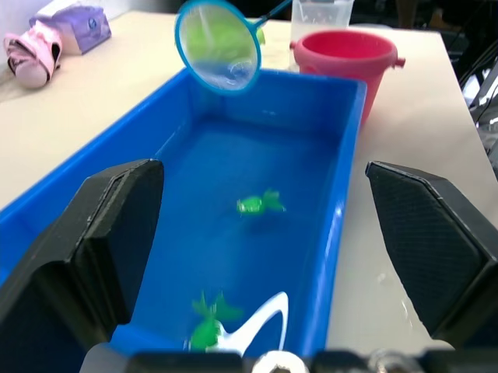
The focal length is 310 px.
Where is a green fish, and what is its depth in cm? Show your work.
Position in the image: (253, 205)
Edges: (236, 205), (278, 200)
Span in pixels = √((278 - 236)² + (205 - 200)²) = 42 px
Actual span ≈ 3.5 cm
Distance from the camera = focal length × actual span / span in pixels = 310 × 3.5 / 42 = 25.8 cm
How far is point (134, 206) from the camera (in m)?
0.069
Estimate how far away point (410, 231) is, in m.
0.075
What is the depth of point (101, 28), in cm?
63.0
